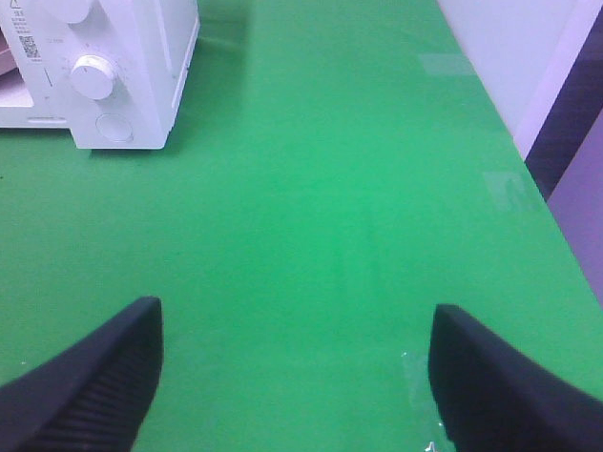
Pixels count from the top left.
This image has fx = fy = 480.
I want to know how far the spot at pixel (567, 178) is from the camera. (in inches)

That's 42.7 in.

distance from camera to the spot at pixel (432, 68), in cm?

It's about 66.1 cm away.

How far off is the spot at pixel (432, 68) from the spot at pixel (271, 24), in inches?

It's about 10.2 in.

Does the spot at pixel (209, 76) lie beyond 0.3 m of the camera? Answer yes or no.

Yes.

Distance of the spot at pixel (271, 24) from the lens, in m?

The depth is 0.735 m.

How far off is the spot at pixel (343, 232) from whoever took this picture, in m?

0.459 m, roughly.

